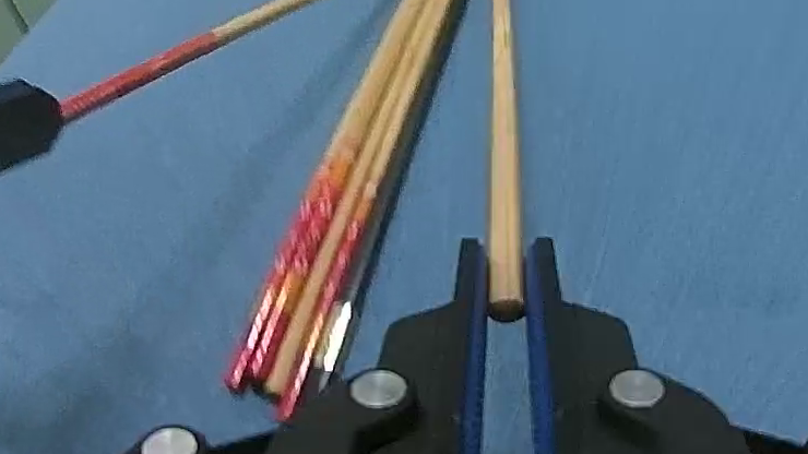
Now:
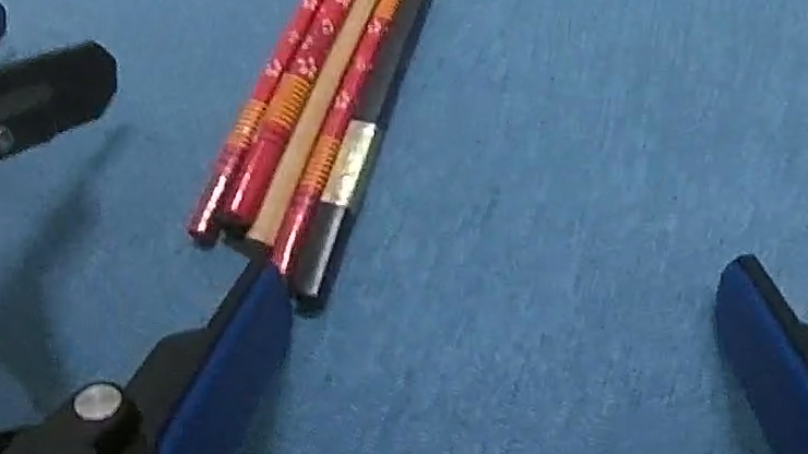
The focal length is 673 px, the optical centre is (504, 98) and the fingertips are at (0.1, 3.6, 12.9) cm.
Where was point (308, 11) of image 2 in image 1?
[303, 218]
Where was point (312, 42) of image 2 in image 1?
[305, 245]
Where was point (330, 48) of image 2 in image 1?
[318, 249]
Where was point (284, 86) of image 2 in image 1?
[287, 279]
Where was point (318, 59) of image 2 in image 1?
[310, 259]
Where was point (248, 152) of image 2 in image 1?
[265, 327]
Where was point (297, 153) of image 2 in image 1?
[296, 330]
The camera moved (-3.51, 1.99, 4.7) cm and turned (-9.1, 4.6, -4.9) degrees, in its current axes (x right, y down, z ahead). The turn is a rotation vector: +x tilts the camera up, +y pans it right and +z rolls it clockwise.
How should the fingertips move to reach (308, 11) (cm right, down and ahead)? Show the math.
In image 1: (303, 218)
Lens distortion: too large to triangulate
Depth ~ 15.6 cm
Right of the camera ~ -4.7 cm
Down from the camera ~ -2.1 cm
Offset = (right, down, depth) - fingertips = (-4.7, -2.1, 15.6) - (0.1, 3.6, 12.9) = (-4.8, -5.7, 2.7) cm
Between the fingers? no
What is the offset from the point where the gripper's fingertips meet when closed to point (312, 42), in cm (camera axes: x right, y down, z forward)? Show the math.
In image 1: (305, 245)
Lens distortion: too large to triangulate
Depth ~ 14.8 cm
Right of the camera = (x - centre x) * depth / focal length = (312 - 504) * 14.8 / 673 = -4.2 cm
Down from the camera = (y - centre y) * depth / focal length = (42 - 98) * 14.8 / 673 = -1.2 cm
Offset = (right, down, depth) - fingertips = (-4.2, -1.2, 14.8) - (0.1, 3.6, 12.9) = (-4.3, -4.8, 1.9) cm
Between the fingers? no
